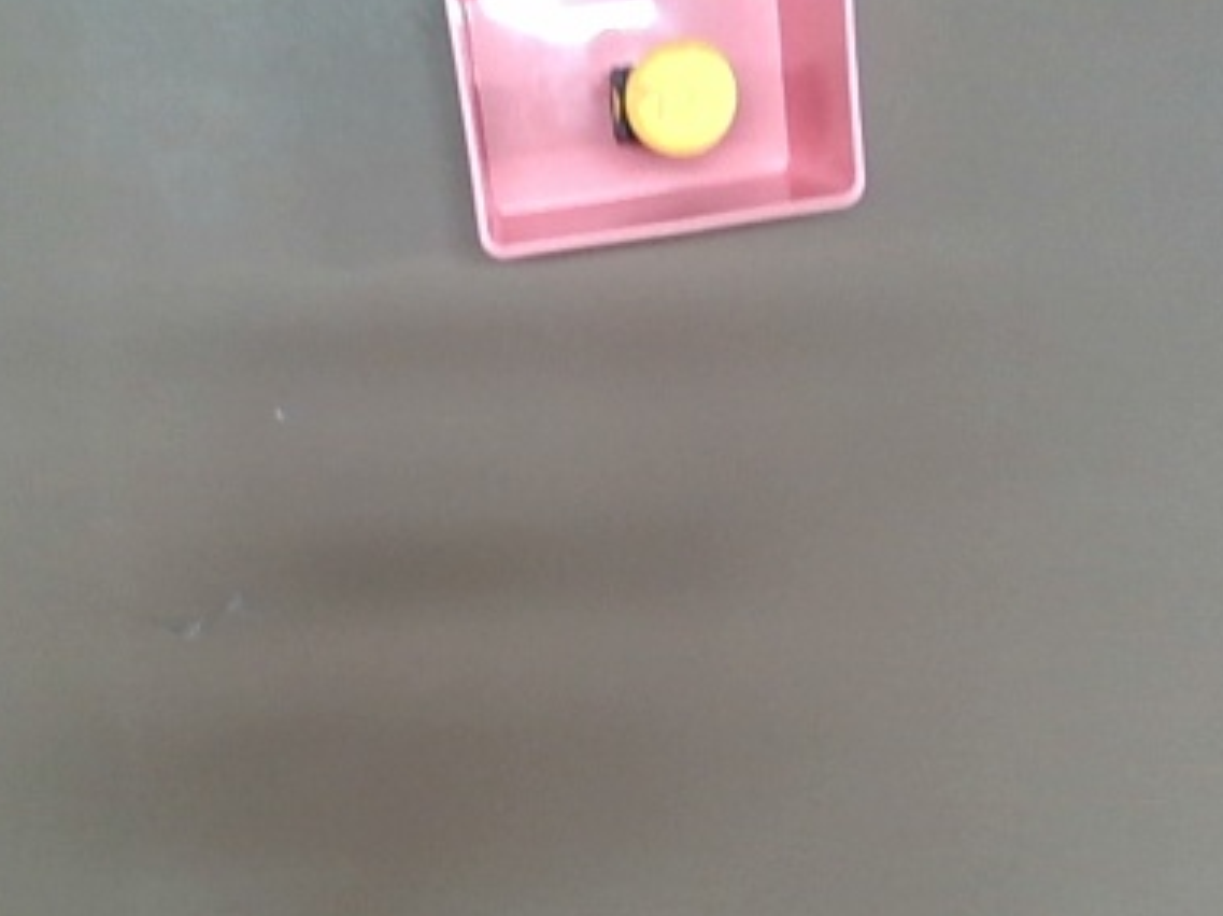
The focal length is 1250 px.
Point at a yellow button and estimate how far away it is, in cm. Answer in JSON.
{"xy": [676, 101], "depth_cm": 43.9}
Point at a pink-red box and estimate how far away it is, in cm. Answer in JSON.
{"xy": [830, 53], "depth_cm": 46.2}
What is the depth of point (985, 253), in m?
0.541
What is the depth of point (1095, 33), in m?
0.516
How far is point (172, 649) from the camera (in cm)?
58.0
